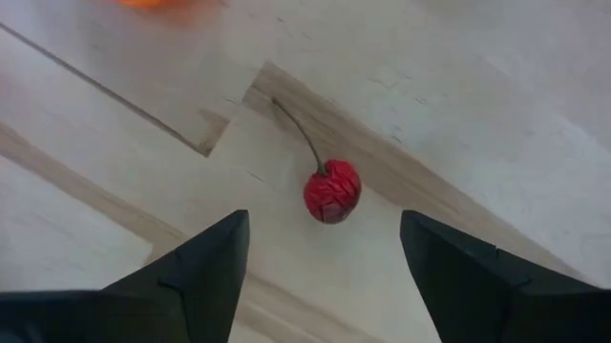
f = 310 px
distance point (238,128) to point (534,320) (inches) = 4.0
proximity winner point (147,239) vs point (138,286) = point (138,286)
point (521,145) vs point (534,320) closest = point (534,320)
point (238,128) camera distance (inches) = 4.6
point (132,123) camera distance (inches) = 4.6
